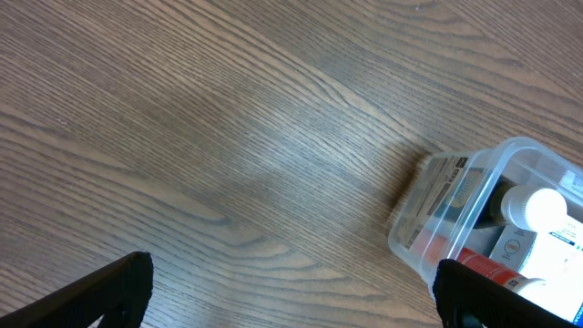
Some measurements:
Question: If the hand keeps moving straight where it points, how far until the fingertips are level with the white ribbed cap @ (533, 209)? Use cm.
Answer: About 8.5 cm

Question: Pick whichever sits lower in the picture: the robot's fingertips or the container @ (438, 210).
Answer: The robot's fingertips

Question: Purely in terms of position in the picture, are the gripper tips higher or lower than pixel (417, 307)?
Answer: Higher

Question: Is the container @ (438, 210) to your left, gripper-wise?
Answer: No

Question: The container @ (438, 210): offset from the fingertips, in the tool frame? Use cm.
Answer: Right by 11.5 cm; down by 6.1 cm; forward by 12.1 cm

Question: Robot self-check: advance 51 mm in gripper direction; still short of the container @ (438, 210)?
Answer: Yes

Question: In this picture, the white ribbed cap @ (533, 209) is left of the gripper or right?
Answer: Right

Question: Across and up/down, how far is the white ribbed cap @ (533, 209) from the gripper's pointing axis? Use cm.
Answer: Right by 15.5 cm; down by 3.6 cm

